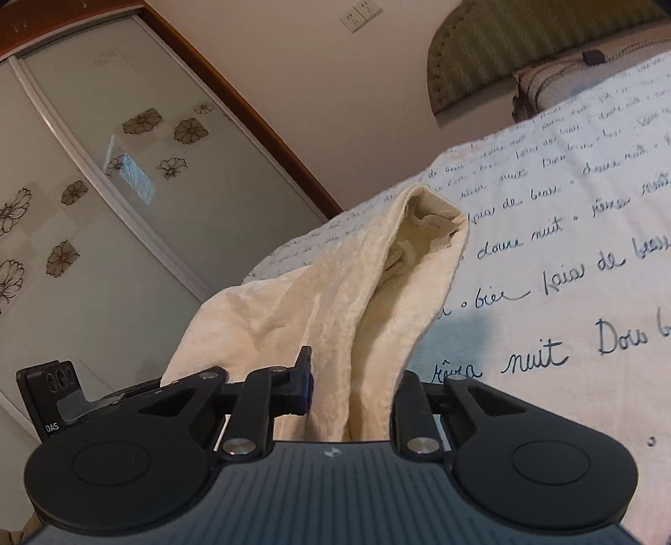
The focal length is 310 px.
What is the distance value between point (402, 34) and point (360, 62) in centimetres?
23.2

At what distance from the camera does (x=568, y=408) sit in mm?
127

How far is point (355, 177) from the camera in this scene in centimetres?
152.3

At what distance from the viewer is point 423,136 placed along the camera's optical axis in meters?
1.225

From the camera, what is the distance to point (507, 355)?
18.5cm

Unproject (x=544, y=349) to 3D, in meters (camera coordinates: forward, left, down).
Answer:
(0.165, -0.135, 0.043)

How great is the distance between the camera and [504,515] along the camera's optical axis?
0.034 metres

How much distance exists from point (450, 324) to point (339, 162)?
4.597 ft

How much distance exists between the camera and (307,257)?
0.637m

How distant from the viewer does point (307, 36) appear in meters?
1.073

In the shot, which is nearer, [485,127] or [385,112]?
[485,127]

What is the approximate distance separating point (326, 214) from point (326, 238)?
1089mm

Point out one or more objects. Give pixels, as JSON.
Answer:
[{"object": "pants", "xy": [336, 294]}, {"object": "inner label", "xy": [432, 224]}]

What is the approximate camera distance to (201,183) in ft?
3.990

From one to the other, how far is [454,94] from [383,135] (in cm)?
39.5

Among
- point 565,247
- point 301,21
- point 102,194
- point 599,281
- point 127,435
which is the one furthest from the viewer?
point 301,21

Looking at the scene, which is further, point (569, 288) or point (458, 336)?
point (458, 336)

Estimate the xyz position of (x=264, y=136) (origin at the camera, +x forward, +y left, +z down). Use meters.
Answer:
(1.484, 0.362, -0.760)
